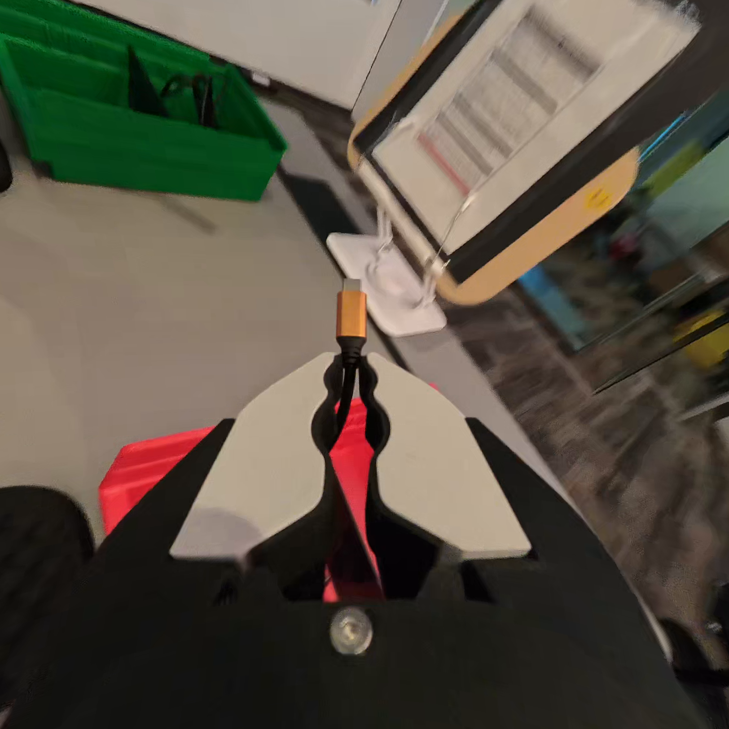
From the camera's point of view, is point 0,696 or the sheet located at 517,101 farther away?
sheet located at 517,101
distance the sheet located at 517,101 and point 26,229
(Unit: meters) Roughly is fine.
0.55
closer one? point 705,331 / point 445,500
point 445,500
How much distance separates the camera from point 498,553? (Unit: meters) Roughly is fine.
0.06
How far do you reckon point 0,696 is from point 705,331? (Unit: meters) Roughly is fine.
3.25
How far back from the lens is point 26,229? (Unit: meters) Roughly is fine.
0.36
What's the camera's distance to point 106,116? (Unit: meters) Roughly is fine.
0.38
